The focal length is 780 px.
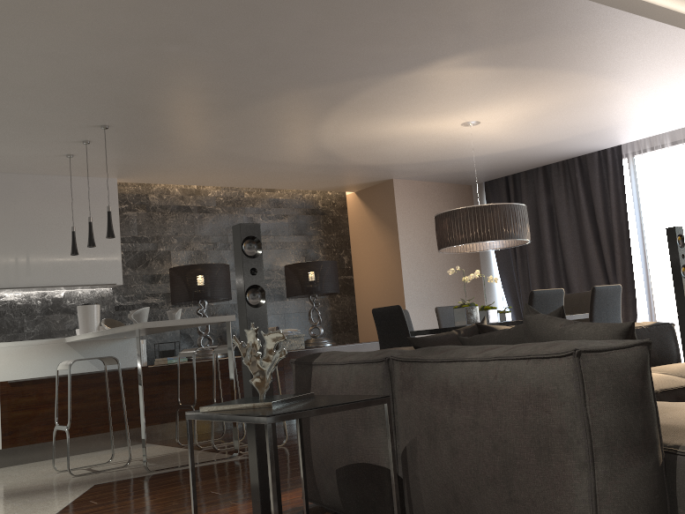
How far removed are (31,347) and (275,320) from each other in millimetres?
2759

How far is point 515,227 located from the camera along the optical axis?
20.5 ft

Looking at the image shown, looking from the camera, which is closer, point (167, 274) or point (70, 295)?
point (70, 295)

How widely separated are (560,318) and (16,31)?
3.24 metres

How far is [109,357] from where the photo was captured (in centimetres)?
586

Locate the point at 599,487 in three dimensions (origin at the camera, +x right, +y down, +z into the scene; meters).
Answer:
(0.63, 0.57, 1.87)

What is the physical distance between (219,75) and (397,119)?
181 cm

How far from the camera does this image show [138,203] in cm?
819

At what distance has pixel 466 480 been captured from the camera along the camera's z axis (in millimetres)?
2290

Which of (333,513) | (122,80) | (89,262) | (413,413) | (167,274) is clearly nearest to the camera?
(413,413)

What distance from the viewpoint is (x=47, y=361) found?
22.5ft

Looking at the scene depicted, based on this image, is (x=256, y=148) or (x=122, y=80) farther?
(x=256, y=148)

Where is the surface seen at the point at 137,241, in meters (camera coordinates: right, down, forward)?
(-2.07, -0.17, 8.13)

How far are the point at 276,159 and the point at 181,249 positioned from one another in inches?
64.7

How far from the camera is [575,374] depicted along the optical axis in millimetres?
1911

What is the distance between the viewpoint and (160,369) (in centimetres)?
736

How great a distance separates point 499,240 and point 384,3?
263 centimetres

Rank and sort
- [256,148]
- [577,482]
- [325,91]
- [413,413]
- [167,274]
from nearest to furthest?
[577,482], [413,413], [325,91], [256,148], [167,274]

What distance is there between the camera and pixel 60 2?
3880 mm

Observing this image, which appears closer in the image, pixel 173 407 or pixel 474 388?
pixel 474 388

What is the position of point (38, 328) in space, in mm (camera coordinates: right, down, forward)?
(-2778, 652, 7498)

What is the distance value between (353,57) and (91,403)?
3.97 meters

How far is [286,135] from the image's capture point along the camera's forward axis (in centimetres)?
662
